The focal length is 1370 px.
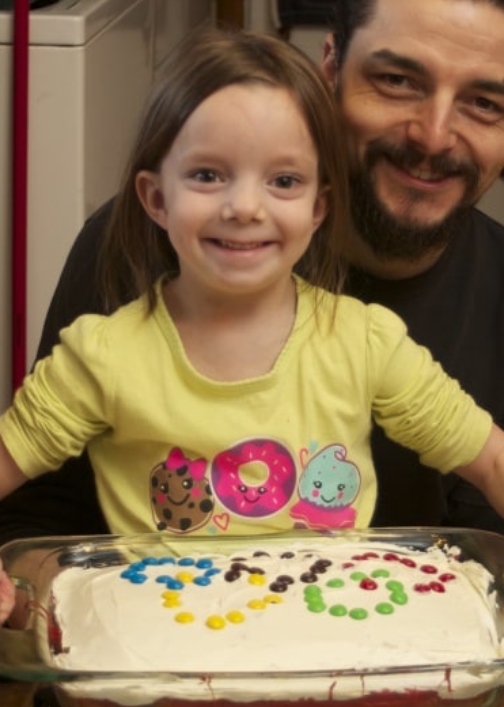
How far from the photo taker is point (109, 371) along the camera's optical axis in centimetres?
116

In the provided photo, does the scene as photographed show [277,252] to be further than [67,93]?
No

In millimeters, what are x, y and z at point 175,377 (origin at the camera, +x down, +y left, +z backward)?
(20, 65, -1183)

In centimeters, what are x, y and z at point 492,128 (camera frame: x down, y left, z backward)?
(-24, -25, -145)

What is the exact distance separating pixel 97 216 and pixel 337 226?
0.38 metres

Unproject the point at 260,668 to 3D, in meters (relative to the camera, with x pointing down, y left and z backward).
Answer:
(0.22, -0.01, -0.96)

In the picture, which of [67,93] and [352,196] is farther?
[67,93]

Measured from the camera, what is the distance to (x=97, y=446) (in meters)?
1.22

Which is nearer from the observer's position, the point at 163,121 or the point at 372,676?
the point at 372,676

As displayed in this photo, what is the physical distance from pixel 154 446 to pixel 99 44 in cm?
121

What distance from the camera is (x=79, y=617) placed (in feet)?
3.40

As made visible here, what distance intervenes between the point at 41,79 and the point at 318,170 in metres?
1.08

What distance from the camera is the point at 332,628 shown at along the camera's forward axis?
1011 mm

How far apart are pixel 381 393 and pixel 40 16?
46.0 inches

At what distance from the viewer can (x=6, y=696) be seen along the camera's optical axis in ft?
7.76

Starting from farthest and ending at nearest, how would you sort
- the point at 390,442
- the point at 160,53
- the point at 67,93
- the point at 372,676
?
the point at 160,53 → the point at 67,93 → the point at 390,442 → the point at 372,676

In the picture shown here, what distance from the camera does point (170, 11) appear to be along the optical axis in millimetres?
3034

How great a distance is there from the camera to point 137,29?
2607mm

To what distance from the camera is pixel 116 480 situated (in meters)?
1.21

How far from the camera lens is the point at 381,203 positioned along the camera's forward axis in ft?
4.83

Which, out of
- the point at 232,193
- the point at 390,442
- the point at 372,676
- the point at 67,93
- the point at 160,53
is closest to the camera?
the point at 372,676

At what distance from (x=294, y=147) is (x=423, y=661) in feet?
1.39
